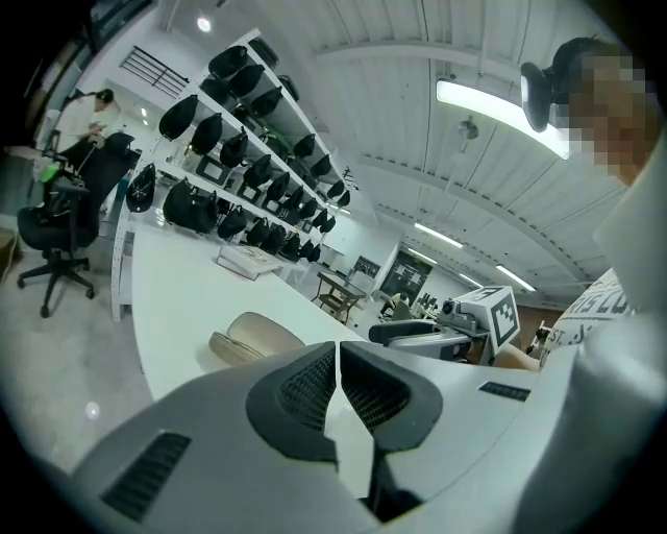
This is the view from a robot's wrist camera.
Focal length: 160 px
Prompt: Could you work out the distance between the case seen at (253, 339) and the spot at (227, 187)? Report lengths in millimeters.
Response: 1227

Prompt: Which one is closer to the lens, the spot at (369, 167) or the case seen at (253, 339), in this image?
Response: case seen at (253, 339)

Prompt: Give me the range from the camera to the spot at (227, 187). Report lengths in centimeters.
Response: 99.9

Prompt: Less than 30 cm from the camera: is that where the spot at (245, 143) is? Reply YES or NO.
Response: NO.

